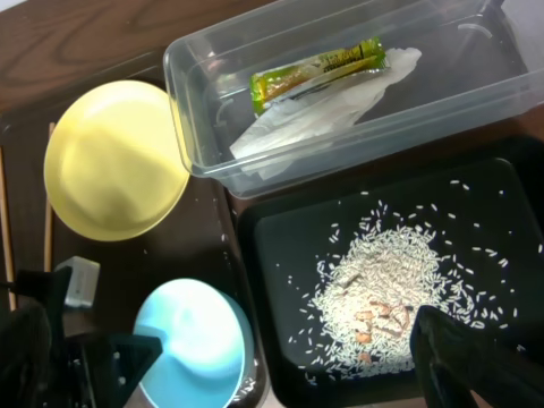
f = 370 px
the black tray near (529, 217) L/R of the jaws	Right.
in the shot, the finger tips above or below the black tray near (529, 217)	Below.
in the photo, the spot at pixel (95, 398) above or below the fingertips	Below.
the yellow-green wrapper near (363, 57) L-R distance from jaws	13.0 cm to the right.
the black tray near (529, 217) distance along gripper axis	21.7 cm.
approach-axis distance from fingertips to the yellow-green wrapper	30.7 cm.
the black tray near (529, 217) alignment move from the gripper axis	26.7 cm to the right; 7.4 cm down.
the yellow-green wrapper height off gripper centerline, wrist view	5.2 cm up.
